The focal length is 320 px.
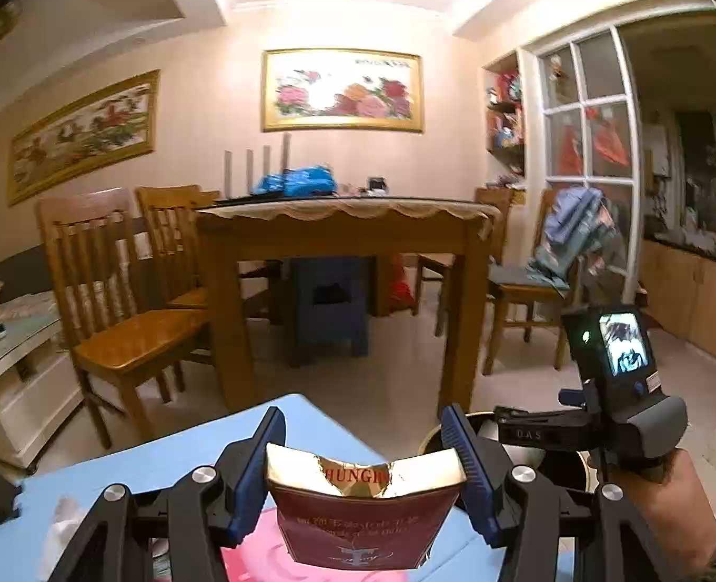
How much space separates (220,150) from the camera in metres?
2.036

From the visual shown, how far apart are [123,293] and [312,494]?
1.240m

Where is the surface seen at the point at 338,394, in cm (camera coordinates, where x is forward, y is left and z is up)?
(131.5, 8.3, -43.5)

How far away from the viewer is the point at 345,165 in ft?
7.345

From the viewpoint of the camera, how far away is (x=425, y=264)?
201.3cm

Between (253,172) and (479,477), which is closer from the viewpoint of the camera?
(479,477)

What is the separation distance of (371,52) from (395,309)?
6.681 feet

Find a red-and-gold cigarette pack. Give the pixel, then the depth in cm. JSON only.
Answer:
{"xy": [359, 516], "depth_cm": 7.8}

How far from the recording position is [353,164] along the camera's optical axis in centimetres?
224.6

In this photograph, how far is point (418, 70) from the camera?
6.897ft

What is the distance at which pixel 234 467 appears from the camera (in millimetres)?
73

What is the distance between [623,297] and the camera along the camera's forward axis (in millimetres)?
1293

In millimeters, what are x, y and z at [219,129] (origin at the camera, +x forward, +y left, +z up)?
(1989, 992, 1201)

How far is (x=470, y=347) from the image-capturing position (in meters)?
0.972

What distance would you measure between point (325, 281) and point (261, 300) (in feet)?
1.242

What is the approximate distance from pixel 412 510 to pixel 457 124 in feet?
8.959

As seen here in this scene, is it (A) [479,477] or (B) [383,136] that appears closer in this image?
(A) [479,477]

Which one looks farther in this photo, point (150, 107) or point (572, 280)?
point (150, 107)
